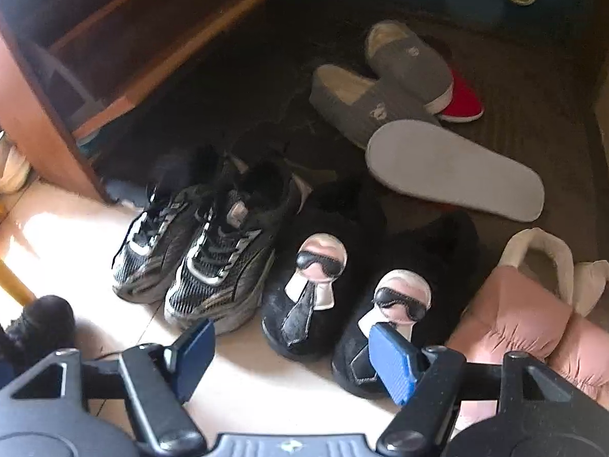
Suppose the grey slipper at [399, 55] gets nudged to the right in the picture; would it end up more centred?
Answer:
no
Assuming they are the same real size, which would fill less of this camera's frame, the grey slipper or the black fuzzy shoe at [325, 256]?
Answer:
the grey slipper
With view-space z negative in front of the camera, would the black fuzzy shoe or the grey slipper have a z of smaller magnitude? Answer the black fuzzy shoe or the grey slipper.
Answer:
the black fuzzy shoe
